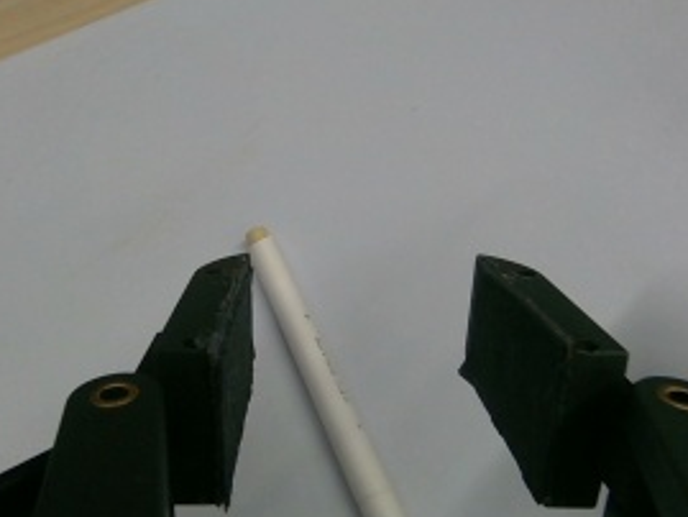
The surface at (185, 198) from the surface at (244, 479), distance?
A: 28 cm
B: 13 cm
Answer: B: 13 cm
Say which is more distant from the camera: the surface at (185, 49) or the surface at (612, 382).
A: the surface at (612, 382)
B: the surface at (185, 49)
Answer: B: the surface at (185, 49)
distance camera the surface at (395, 206)
A: 12 cm
B: 27 cm
Answer: B: 27 cm
how far between the surface at (259, 136) and the surface at (679, 280)
A: 12 cm
B: 7 cm
C: 4 cm
D: 22 cm
Answer: D: 22 cm
Please tell me the depth of the surface at (679, 280) as seen from the camera.
A: 27 cm
B: 10 cm
C: 16 cm
Answer: A: 27 cm
Report the depth value at the surface at (244, 479).
A: 28 cm
B: 19 cm
Answer: B: 19 cm
How far is the surface at (259, 136) from me, looking through this camera?
A: 68 cm
B: 29 cm
C: 44 cm
Answer: B: 29 cm
